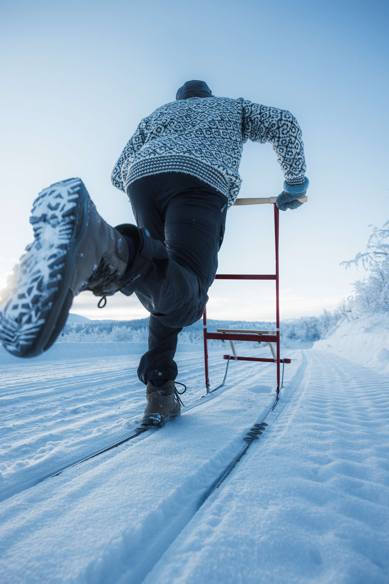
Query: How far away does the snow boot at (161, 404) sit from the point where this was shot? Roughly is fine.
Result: Around 1.6 metres
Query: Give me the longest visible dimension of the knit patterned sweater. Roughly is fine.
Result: Around 0.7 metres
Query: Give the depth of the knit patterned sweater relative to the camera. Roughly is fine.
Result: Around 1.3 metres
